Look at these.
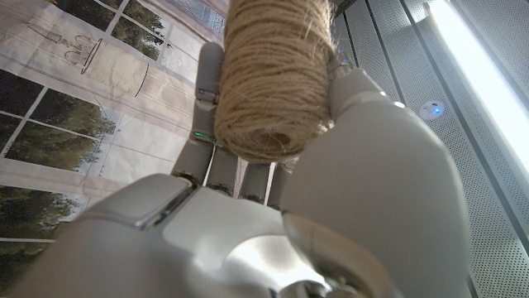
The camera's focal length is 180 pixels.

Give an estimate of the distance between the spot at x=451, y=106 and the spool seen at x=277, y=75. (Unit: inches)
~54.0 inches
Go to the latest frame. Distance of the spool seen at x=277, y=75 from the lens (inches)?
~3.4 inches
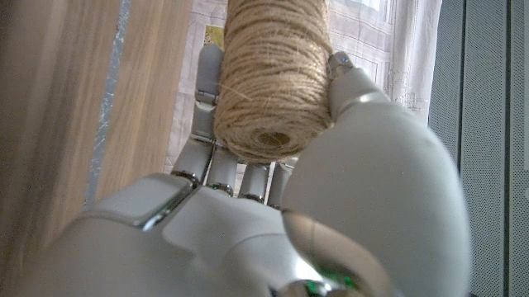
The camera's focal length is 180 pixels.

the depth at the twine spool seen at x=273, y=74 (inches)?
~3.4 inches
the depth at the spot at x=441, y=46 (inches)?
~51.2 inches
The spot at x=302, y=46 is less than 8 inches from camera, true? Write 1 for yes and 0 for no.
1
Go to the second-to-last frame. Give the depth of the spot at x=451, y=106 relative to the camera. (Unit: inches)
~39.5 inches
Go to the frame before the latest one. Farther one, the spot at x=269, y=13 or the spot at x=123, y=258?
the spot at x=269, y=13
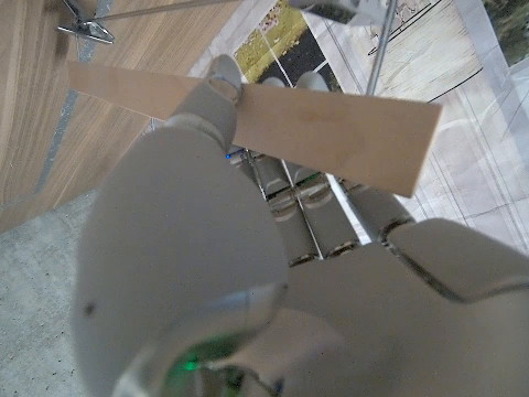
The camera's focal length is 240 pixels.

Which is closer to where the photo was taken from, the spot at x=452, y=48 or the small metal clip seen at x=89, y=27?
the small metal clip seen at x=89, y=27
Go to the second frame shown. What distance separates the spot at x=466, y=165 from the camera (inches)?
~43.0 inches
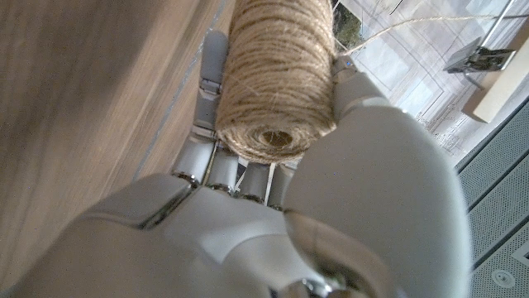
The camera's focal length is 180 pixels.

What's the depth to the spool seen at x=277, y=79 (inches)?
~3.4 inches
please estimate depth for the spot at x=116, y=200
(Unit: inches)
~2.4 inches
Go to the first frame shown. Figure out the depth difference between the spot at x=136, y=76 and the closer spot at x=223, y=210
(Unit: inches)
~16.8 inches
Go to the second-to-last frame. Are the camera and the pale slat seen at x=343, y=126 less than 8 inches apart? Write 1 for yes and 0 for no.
1
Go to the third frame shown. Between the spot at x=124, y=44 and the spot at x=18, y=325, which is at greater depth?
the spot at x=18, y=325
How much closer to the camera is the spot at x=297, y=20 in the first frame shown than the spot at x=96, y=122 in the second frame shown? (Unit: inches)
4.8 inches
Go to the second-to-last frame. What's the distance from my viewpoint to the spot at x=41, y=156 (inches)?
~18.0 inches
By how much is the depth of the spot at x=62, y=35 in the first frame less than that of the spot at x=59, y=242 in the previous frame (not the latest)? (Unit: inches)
13.9 inches
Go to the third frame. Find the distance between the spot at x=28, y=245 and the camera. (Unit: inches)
~28.3 inches
